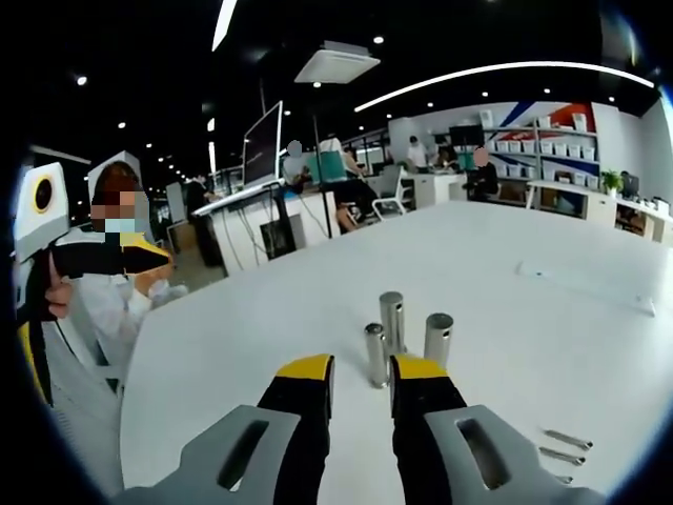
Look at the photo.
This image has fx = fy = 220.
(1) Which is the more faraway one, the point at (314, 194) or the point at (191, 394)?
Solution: The point at (314, 194).
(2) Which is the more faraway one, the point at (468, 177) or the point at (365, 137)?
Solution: The point at (365, 137).
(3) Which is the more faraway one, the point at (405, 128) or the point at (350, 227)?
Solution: The point at (405, 128).
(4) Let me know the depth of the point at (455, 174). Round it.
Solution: 11 ft.
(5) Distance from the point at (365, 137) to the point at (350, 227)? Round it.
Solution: 14 ft.
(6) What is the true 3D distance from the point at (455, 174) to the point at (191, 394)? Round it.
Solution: 13 ft.
